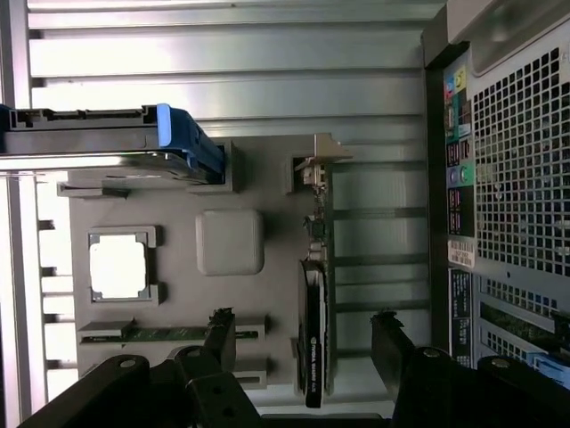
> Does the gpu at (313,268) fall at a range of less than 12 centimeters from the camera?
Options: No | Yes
No
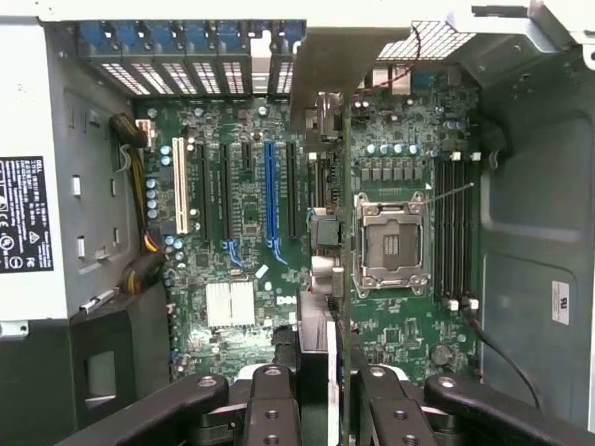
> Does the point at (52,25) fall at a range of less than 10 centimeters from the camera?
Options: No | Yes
No
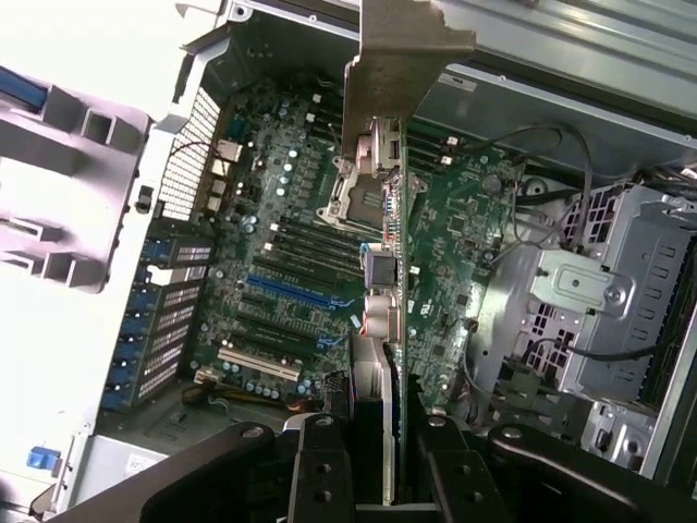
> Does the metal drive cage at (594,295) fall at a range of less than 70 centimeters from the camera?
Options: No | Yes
Yes
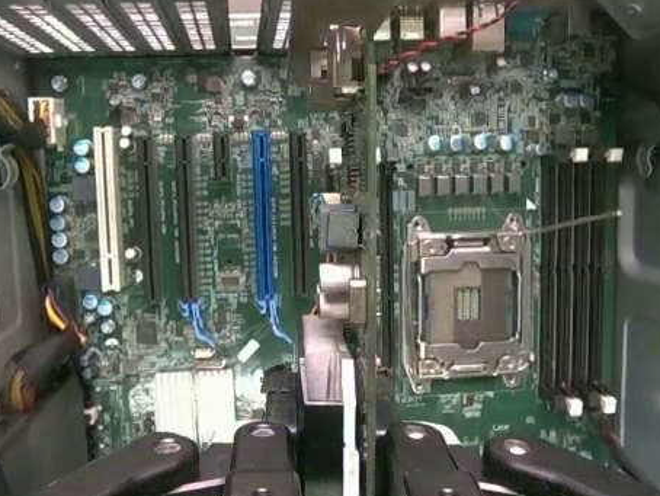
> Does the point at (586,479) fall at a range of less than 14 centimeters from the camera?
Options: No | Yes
Yes
